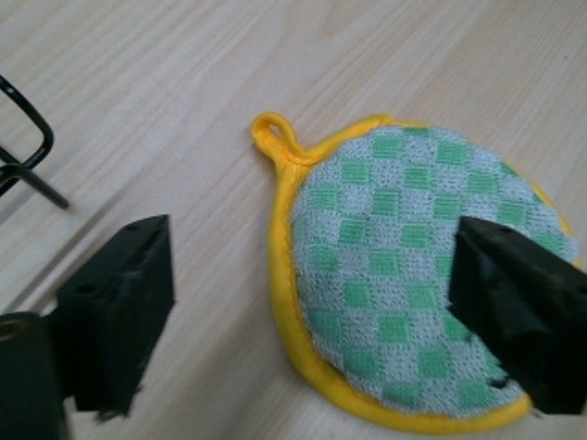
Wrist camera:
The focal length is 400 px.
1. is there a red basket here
no
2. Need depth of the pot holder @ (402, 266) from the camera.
roughly 14.0 centimetres
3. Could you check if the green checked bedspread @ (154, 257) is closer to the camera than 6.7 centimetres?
This photo doesn't show any green checked bedspread.
